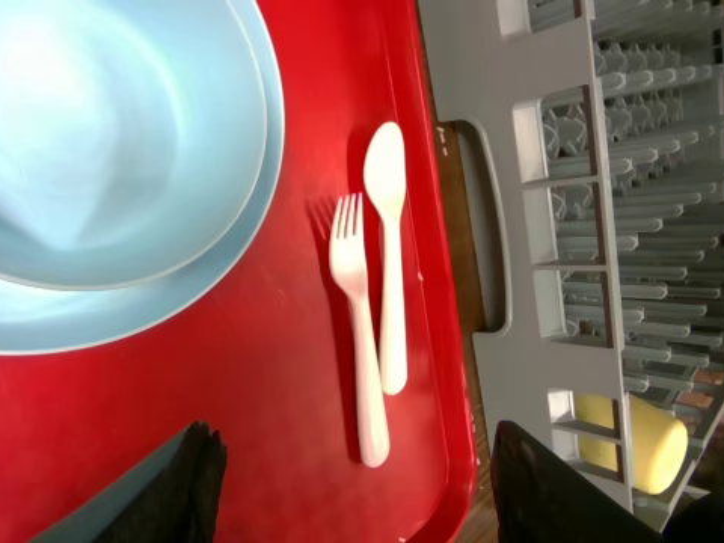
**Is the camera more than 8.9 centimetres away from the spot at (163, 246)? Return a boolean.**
True

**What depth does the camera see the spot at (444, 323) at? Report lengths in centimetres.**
32.4 centimetres.

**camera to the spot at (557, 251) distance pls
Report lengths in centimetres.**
31.3 centimetres.

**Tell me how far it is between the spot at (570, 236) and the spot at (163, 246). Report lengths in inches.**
9.3 inches.

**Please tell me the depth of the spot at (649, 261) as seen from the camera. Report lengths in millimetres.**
441 millimetres.

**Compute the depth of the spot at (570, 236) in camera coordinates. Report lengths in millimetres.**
304 millimetres.

